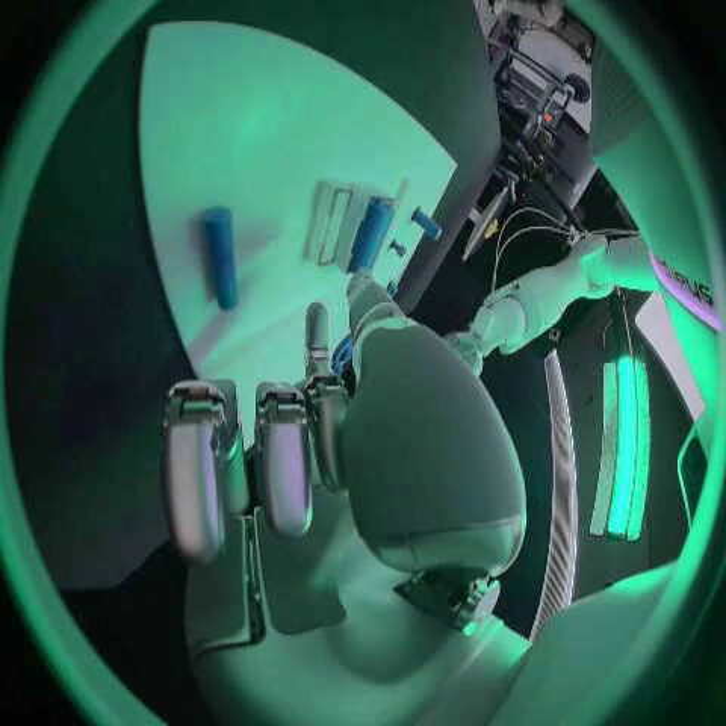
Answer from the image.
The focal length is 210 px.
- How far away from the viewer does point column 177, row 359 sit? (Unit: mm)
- 111 mm
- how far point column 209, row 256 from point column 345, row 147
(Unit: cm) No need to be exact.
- 11 cm
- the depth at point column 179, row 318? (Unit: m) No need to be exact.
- 0.09 m
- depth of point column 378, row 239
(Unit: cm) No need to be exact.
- 17 cm
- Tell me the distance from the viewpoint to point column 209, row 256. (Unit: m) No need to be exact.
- 0.09 m
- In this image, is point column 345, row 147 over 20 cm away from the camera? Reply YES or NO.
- NO
